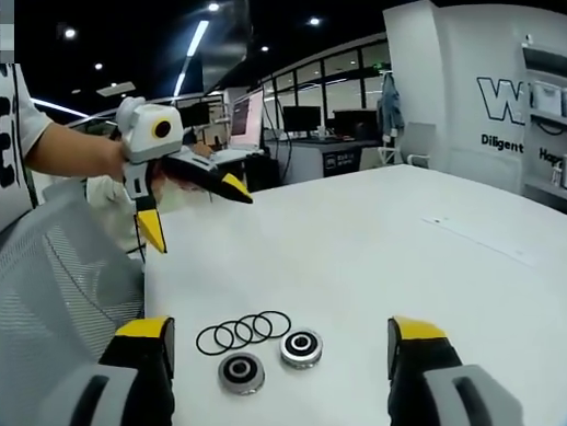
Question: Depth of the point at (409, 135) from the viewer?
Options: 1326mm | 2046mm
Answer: 2046mm

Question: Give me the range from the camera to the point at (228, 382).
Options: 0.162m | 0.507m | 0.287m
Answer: 0.162m

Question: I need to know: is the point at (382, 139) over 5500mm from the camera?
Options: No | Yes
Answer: No

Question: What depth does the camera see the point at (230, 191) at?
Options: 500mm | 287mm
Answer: 287mm

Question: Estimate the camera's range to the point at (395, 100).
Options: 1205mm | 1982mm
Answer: 1982mm

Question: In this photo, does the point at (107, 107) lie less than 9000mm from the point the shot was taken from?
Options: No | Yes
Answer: Yes

